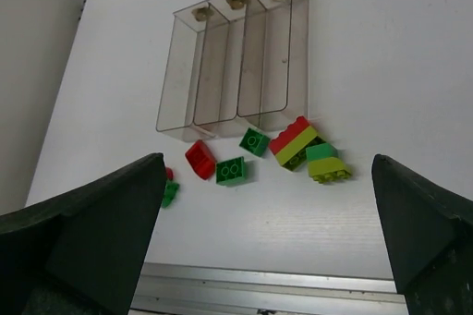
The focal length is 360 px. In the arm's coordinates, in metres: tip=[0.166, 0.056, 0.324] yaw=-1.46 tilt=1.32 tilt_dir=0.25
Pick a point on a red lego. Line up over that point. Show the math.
Red lego: pixel (200, 158)
Going straight down, the gripper lands at: (415, 232)
Gap right in the picture ≈ -0.295 m
Gap up in the picture ≈ 0.119 m
Picture right, in the arm's axes = (cos(yaw), sin(yaw)) = (cos(-1.46), sin(-1.46)) = (0.111, -0.994)
Picture up, in the arm's axes = (-sin(yaw), cos(yaw)) = (0.994, 0.111)
Move = gap right * picture right + gap up * picture up = -0.295 * (0.111, -0.994) + 0.119 * (0.994, 0.111) = (0.086, 0.306) m
Goal = tip + move = (0.166, 0.056) + (0.086, 0.306) = (0.252, 0.362) m
Length of the move = sqrt(0.086^2 + 0.306^2) = 0.318 m
Lined up before the move (within 0.02 m)? 0.318 >= 0.02, so no
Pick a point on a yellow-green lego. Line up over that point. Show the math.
Yellow-green lego: pixel (330, 169)
Going straight down, the gripper lands at: (415, 232)
Gap right in the picture ≈ -0.082 m
Gap up in the picture ≈ 0.074 m
Picture right, in the arm's axes = (cos(yaw), sin(yaw)) = (cos(-1.46), sin(-1.46)) = (0.111, -0.994)
Picture up, in the arm's axes = (-sin(yaw), cos(yaw)) = (0.994, 0.111)
Move = gap right * picture right + gap up * picture up = -0.082 * (0.111, -0.994) + 0.074 * (0.994, 0.111) = (0.064, 0.090) m
Goal = tip + move = (0.166, 0.056) + (0.064, 0.090) = (0.230, 0.146) m
Length of the move = sqrt(0.064^2 + 0.090^2) = 0.110 m
Lined up before the move (within 0.02 m)? 0.110 >= 0.02, so no
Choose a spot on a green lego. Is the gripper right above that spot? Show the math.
Green lego: pixel (231, 172)
Going straight down, the gripper lands at: (415, 232)
Gap right in the picture ≈ -0.235 m
Gap up in the picture ≈ 0.091 m
Picture right, in the arm's axes = (cos(yaw), sin(yaw)) = (cos(-1.46), sin(-1.46)) = (0.111, -0.994)
Picture up, in the arm's axes = (-sin(yaw), cos(yaw)) = (0.994, 0.111)
Move = gap right * picture right + gap up * picture up = -0.235 * (0.111, -0.994) + 0.091 * (0.994, 0.111) = (0.064, 0.244) m
Goal = tip + move = (0.166, 0.056) + (0.064, 0.244) = (0.230, 0.300) m
Length of the move = sqrt(0.064^2 + 0.244^2) = 0.252 m
Lined up (within 0.02 m)? 0.252 >= 0.02, so no
